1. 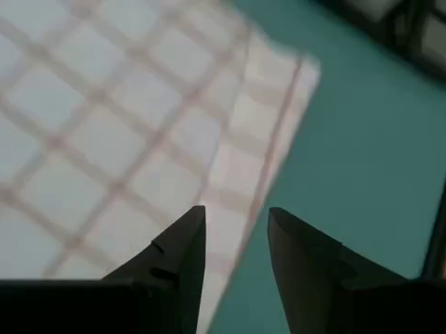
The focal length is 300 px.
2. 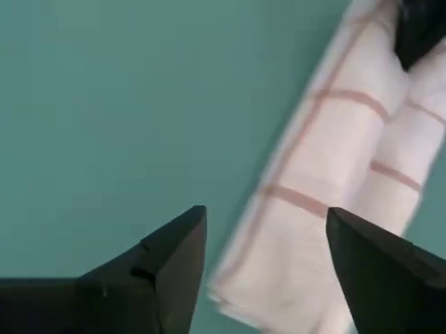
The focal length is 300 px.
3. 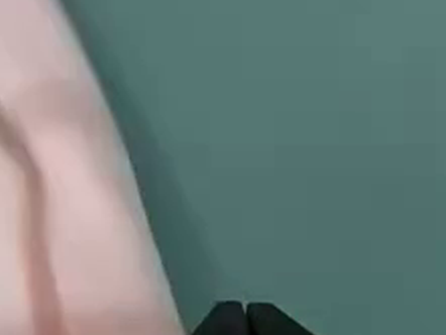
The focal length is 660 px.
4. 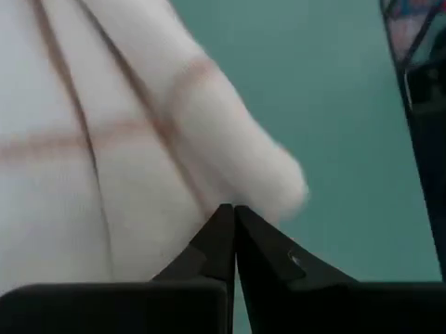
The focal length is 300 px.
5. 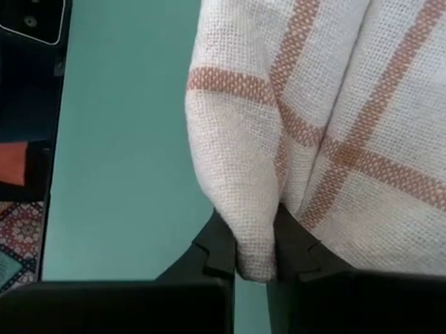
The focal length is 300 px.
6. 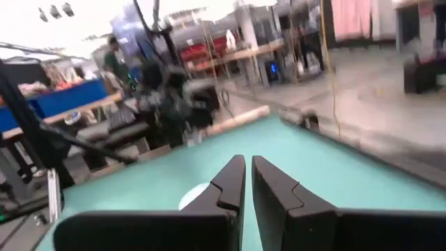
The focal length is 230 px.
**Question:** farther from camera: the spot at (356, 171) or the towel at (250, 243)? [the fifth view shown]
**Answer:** spot at (356, 171)

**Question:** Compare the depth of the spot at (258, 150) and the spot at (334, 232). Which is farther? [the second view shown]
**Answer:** spot at (258, 150)

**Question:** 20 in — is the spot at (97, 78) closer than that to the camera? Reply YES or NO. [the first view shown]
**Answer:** YES

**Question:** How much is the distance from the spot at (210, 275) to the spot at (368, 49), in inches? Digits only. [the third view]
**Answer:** 3.6

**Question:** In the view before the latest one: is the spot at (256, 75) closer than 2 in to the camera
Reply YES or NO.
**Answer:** NO

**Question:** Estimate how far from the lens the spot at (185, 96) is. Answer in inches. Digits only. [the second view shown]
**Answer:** 9.5

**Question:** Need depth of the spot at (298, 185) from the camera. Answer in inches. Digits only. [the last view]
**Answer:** 2.8

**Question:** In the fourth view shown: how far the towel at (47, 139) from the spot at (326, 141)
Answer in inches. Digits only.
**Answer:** 6.7

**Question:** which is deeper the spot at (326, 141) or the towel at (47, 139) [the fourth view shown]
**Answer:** spot at (326, 141)

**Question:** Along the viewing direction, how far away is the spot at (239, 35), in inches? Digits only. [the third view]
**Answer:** 8.9

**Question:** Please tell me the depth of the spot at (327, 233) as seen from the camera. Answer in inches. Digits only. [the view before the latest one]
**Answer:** 4.7

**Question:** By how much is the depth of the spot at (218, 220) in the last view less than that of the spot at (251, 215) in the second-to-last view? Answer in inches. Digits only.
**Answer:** 2.0

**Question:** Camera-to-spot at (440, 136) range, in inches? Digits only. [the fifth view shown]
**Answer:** 4.5

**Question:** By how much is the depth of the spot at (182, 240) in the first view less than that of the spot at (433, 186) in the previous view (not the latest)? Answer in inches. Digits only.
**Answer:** 1.5

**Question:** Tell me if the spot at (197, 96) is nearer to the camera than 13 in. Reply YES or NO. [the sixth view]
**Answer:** NO

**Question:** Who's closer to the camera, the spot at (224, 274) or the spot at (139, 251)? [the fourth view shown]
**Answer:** spot at (224, 274)

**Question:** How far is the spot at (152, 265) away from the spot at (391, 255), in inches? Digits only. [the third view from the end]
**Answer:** 7.7

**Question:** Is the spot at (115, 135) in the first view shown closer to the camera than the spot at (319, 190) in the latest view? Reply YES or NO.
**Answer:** YES

